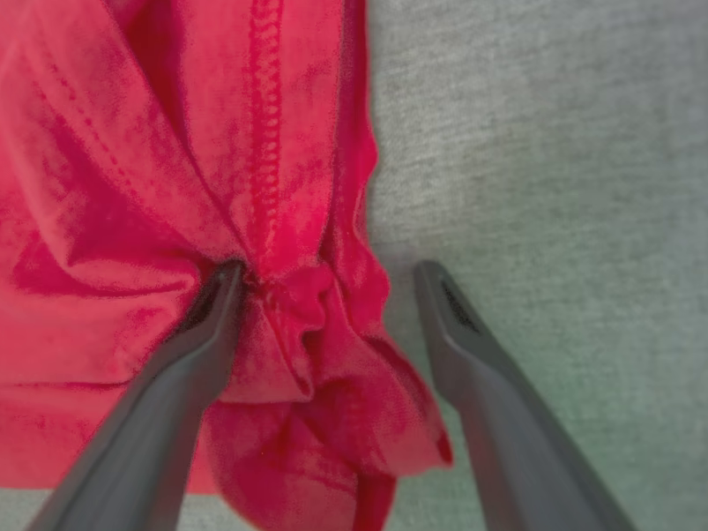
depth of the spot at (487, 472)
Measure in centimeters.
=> ~7.1 cm
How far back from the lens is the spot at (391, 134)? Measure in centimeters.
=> ~9.3 cm
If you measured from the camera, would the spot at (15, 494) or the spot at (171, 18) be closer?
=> the spot at (171, 18)
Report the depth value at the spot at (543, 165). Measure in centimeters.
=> ~8.8 cm
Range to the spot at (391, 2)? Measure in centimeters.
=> ~8.9 cm
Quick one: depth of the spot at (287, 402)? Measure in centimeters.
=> ~9.7 cm
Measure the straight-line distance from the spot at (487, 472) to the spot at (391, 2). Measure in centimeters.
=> ~9.2 cm
